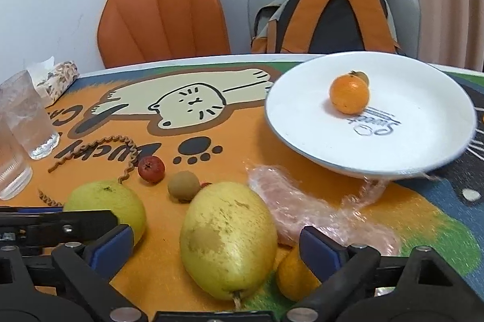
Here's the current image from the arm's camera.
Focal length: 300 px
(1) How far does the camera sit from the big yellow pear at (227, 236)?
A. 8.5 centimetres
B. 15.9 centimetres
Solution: B
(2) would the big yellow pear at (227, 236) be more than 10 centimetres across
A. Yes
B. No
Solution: B
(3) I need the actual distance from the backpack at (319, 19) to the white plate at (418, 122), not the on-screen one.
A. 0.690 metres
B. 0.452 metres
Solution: B
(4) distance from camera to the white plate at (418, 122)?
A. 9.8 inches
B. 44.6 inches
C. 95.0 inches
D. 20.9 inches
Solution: A
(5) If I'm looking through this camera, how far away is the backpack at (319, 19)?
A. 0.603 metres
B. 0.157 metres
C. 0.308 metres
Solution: A
